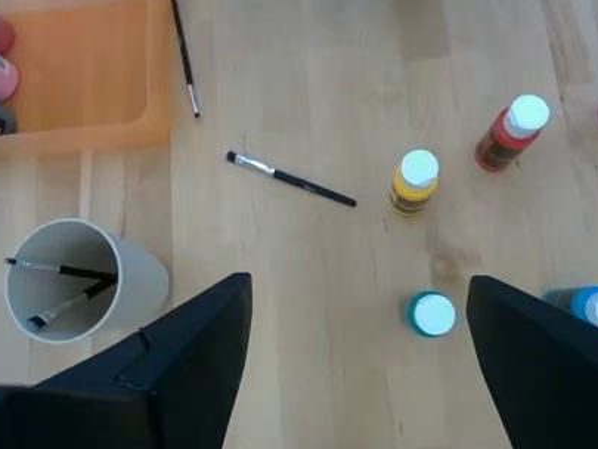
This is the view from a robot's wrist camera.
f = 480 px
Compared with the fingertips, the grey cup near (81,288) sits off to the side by 8 inches left.
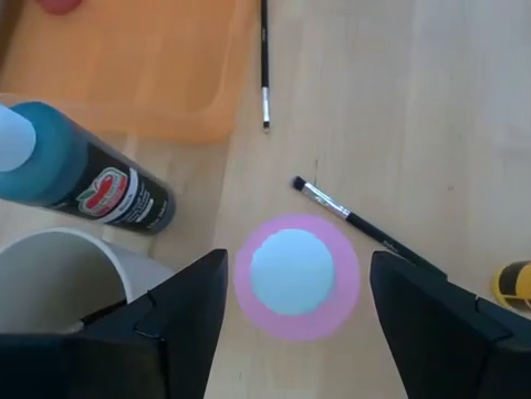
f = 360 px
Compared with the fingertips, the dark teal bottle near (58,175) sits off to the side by 4 inches left.
